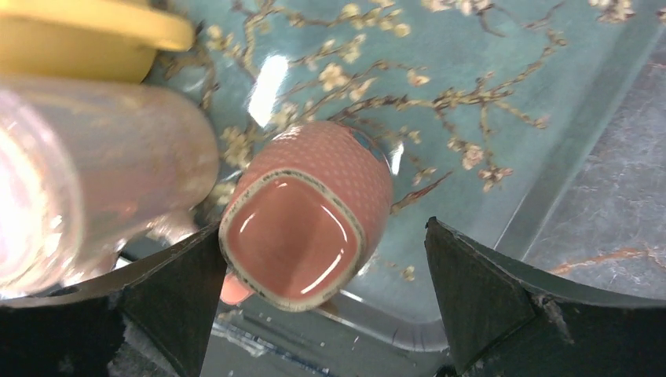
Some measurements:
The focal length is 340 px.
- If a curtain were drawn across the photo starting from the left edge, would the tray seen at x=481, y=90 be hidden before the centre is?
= no
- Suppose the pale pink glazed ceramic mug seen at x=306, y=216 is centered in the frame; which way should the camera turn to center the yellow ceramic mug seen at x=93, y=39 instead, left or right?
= left
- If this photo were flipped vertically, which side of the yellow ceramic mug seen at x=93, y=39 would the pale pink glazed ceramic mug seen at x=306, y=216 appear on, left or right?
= right
